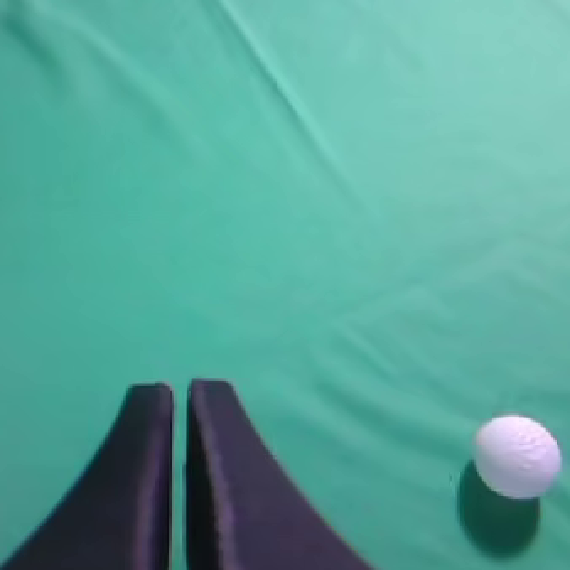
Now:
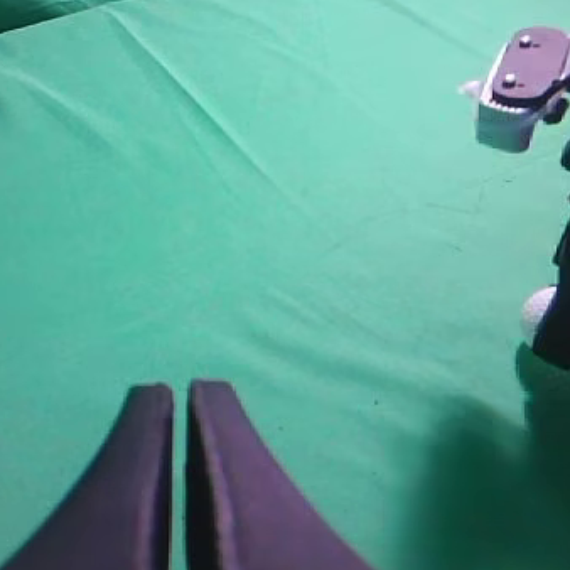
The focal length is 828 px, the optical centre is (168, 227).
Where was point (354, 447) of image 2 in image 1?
[426, 534]
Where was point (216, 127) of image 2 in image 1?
[290, 108]
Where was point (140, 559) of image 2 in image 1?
on the gripper
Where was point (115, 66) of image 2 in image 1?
[179, 14]
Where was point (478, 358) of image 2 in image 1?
[561, 435]
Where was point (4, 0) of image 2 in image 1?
out of view
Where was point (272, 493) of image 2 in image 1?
on the gripper
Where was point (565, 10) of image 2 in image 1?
out of view
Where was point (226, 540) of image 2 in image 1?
on the gripper
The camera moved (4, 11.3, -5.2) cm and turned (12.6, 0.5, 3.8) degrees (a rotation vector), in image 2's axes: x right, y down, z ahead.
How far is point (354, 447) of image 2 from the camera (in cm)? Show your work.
Match in image 1: (426, 534)
Lens distortion: small
Corrected for the turn = (426, 534) rotated by (-12.6, -0.5, -3.8) degrees = (475, 741)
Disparity in y = 741 - 447 = 294 px
Pixels from centre = 741 - 227 = 514 px
Depth = (focal length * move down - pixels from centre * move ahead) / disparity = (828 * 11.3 - 514 * (-5.2)) / 294 = (9356.4 - (-2672.8)) / 294 = 12029.2 / 294 = 40.9 cm
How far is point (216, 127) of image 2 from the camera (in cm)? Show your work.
Match in image 1: (290, 108)
Lens distortion: small
Corrected for the turn = (290, 108) rotated by (-12.6, -0.5, -3.8) degrees = (280, 283)
Disparity in y = 283 - 127 = 156 px
Pixels from centre = 283 - 227 = 56 px
Depth = (focal length * move down - pixels from centre * move ahead) / disparity = (828 * 11.3 - 56 * (-5.2)) / 156 = (9356.4 - (-291.2)) / 156 = 9647.6 / 156 = 61.8 cm
